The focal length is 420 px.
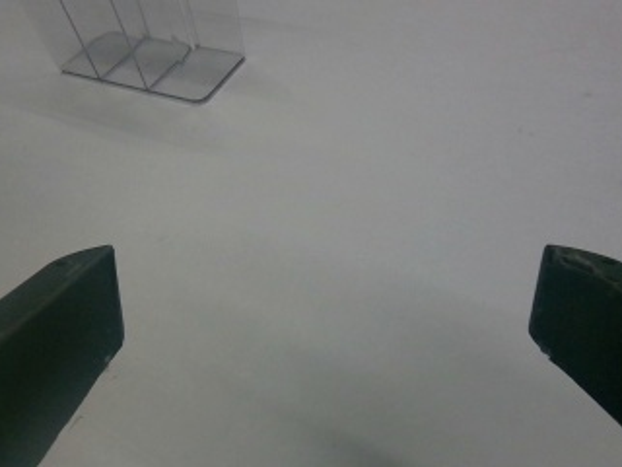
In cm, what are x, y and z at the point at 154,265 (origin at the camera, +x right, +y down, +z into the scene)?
(-7.0, 1.4, 18.6)

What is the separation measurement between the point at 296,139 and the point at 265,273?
87mm

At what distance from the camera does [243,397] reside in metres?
0.150

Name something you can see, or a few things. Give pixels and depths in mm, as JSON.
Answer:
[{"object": "organizer", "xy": [156, 49], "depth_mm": 245}]

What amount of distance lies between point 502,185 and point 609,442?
110 millimetres

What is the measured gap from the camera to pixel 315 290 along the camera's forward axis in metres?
0.175

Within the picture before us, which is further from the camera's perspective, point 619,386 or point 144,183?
point 144,183

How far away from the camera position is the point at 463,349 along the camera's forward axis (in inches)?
6.21

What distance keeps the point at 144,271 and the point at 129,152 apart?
0.085 meters

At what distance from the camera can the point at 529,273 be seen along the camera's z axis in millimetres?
176

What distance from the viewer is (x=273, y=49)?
11.41 inches

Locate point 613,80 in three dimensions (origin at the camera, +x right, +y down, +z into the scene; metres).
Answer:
(0.170, -0.086, 0.248)

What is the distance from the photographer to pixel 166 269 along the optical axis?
0.605 ft

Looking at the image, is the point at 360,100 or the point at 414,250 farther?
the point at 360,100

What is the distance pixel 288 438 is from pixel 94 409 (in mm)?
72

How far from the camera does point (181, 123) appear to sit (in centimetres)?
24.6

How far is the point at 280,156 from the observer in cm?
22.4

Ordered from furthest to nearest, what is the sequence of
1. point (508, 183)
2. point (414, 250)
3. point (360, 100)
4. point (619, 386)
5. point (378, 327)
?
point (360, 100) > point (508, 183) > point (414, 250) > point (378, 327) > point (619, 386)
